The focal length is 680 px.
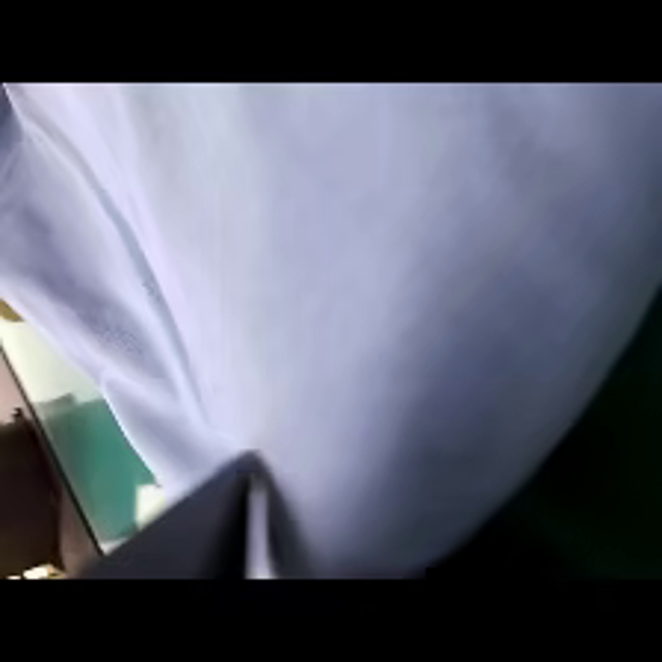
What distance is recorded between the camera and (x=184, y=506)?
0.13m

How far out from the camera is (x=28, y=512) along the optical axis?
582mm

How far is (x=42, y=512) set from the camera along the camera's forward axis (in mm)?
588

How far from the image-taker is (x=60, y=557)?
610 millimetres

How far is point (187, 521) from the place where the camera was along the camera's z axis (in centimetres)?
12.5

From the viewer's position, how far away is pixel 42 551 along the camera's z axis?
59.5cm

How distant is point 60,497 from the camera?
58.6 centimetres

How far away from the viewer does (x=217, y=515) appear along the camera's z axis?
0.13 metres

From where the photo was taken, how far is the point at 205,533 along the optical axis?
0.399ft
